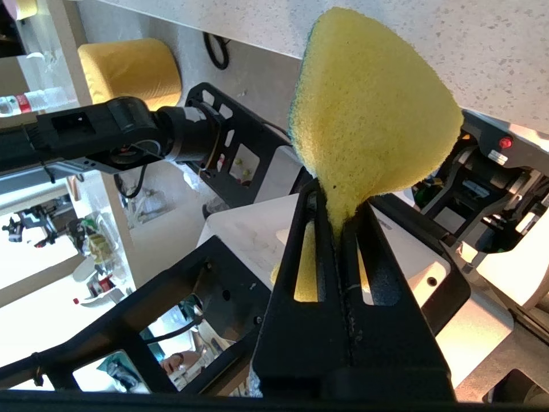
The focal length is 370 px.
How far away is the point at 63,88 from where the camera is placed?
120.1 centimetres

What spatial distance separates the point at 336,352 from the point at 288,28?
0.431 metres

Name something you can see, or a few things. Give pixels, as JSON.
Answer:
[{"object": "sponge", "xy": [369, 108]}]

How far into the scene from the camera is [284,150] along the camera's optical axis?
1.781 ft

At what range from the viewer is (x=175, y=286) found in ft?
0.959

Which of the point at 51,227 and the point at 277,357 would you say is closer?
the point at 277,357

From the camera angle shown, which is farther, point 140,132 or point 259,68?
point 259,68

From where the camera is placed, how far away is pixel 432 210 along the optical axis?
3.203 ft

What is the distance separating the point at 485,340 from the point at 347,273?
387 millimetres

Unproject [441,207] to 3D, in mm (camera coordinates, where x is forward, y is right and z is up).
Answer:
(996, 466, -4)

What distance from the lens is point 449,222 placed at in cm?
97.8

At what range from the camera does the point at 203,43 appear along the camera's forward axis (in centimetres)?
203.8

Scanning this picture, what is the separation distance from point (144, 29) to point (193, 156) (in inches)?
87.93

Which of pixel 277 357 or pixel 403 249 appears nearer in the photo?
pixel 277 357

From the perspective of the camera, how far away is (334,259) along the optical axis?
99 millimetres

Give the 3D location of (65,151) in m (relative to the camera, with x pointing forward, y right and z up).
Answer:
(0.446, -0.245, 0.063)

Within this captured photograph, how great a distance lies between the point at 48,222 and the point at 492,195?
4139 millimetres

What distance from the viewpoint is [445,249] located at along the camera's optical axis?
0.452m
